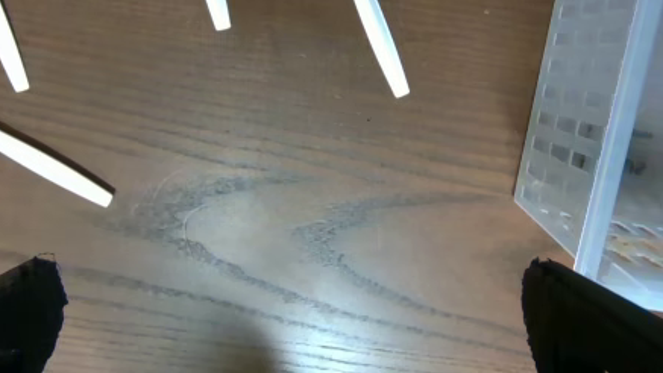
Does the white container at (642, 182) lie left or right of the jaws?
Right

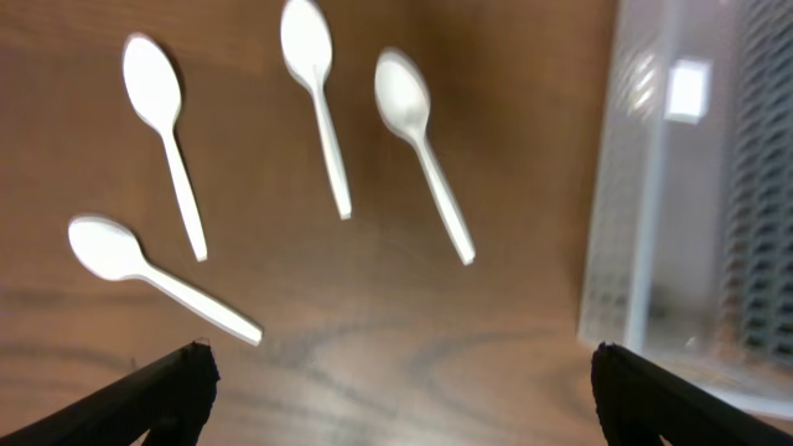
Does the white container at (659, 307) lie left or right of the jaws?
Right

